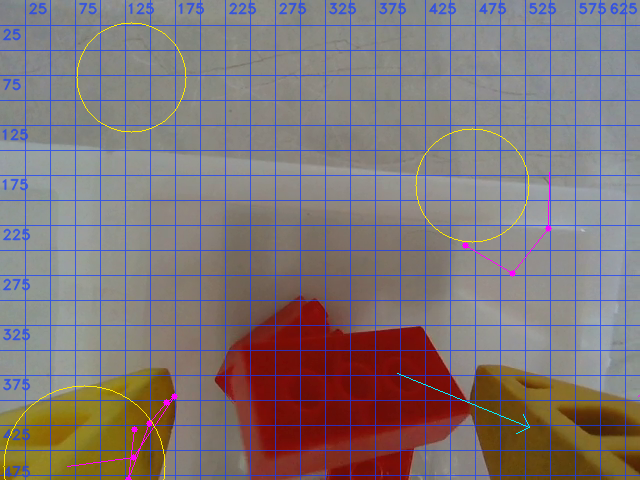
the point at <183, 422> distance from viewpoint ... 17.1 cm
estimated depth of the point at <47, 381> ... 16.9 cm
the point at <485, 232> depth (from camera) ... 16.8 cm
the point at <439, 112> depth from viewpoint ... 16.3 cm
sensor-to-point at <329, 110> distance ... 16.2 cm
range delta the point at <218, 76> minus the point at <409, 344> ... 4.7 cm
